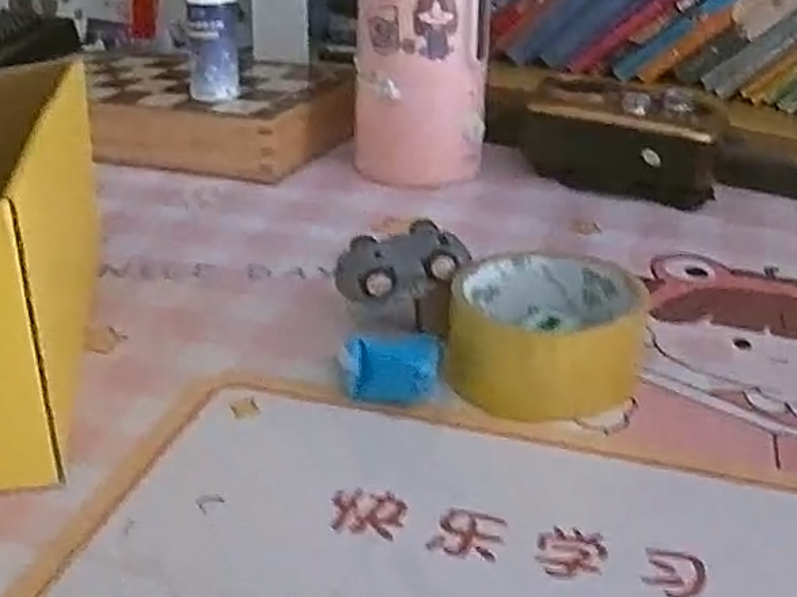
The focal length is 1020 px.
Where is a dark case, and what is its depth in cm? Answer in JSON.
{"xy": [626, 141], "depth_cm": 62.8}
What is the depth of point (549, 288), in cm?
47.3
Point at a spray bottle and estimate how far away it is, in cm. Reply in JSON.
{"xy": [212, 22], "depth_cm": 62.5}
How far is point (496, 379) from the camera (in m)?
0.420
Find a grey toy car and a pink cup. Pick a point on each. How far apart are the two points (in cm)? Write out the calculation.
Grey toy car: at (402, 263), depth: about 45.4 cm
Pink cup: at (422, 56), depth: about 60.1 cm
Gap in the image plane: about 16.1 cm
Depth gap = 60.1 - 45.4 = 14.7 cm
Total distance = sqrt(gap in the image plane^2 + depth gap^2) = sqrt(16.1^2 + 14.7^2) = 21.8 cm
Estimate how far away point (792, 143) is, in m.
0.672
